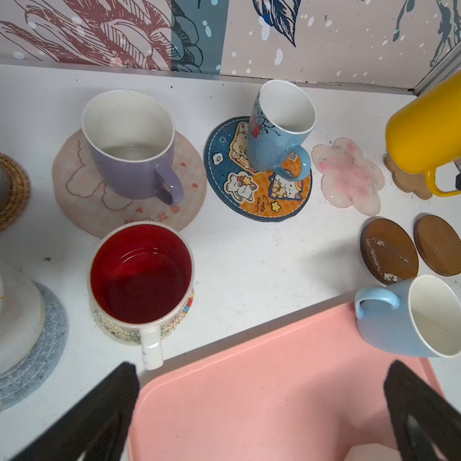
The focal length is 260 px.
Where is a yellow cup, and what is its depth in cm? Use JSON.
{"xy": [443, 119], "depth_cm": 26.2}
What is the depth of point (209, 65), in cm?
47.0
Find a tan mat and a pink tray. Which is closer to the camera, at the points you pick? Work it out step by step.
Tan mat: at (407, 181), depth ≈ 51.6 cm
Pink tray: at (272, 423), depth ≈ 28.4 cm
Depths: 28.4 < 51.6
Answer: pink tray
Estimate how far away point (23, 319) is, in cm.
19.4
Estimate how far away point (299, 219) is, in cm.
40.2
